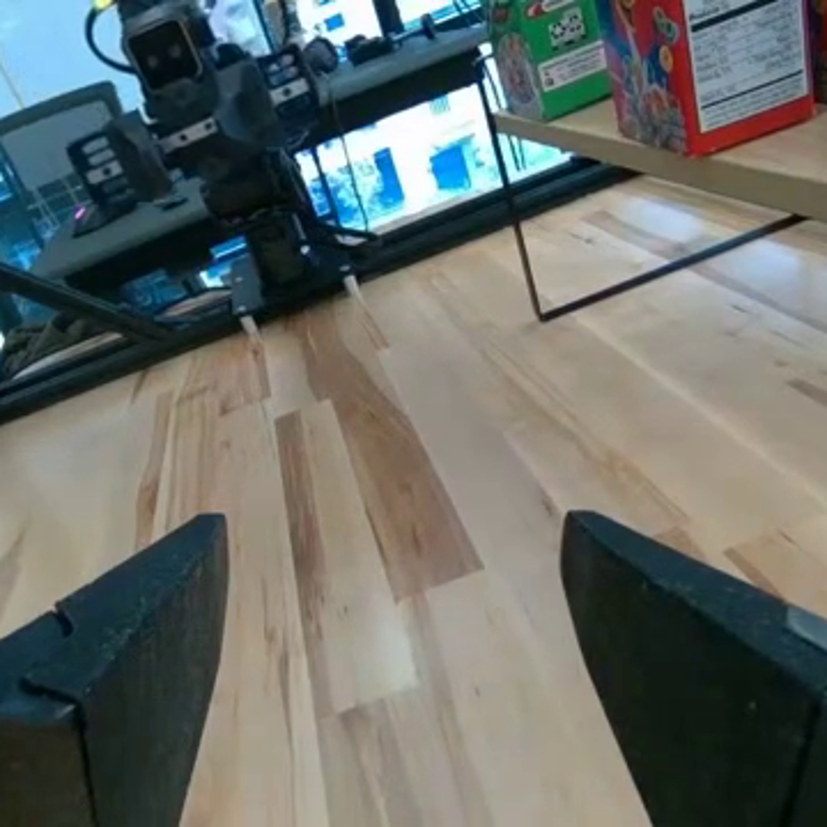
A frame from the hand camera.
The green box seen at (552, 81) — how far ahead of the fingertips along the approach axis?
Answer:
about 0.328 m
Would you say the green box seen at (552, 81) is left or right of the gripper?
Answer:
right
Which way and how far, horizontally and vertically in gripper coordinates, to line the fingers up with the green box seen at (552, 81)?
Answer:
right by 0.103 m / up by 0.082 m
